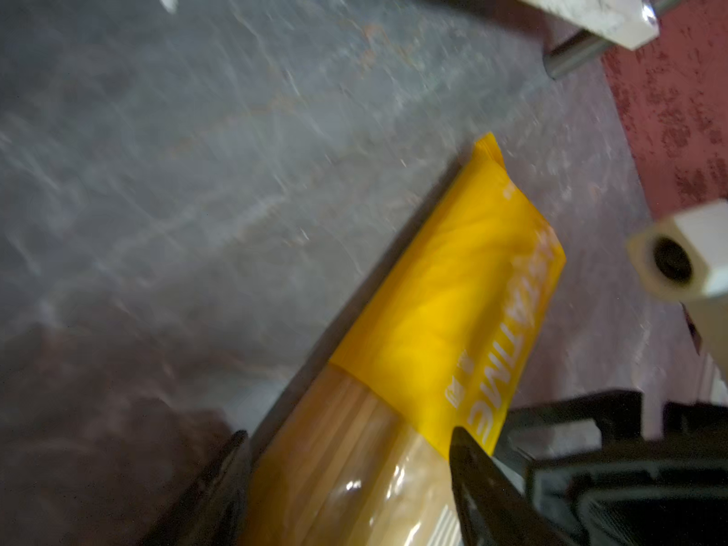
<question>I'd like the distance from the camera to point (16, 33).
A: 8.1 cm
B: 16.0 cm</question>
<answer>A</answer>
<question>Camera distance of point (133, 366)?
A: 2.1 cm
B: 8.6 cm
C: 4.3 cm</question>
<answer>B</answer>
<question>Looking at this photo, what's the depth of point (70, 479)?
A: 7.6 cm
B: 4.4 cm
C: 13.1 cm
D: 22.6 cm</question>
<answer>A</answer>
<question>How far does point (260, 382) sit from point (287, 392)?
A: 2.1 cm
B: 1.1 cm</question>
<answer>B</answer>
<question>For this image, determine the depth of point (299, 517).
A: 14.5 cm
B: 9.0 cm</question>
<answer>B</answer>
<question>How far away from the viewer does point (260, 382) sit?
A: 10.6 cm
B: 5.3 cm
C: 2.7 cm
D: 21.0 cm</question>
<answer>A</answer>
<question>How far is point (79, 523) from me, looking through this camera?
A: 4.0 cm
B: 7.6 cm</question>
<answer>B</answer>
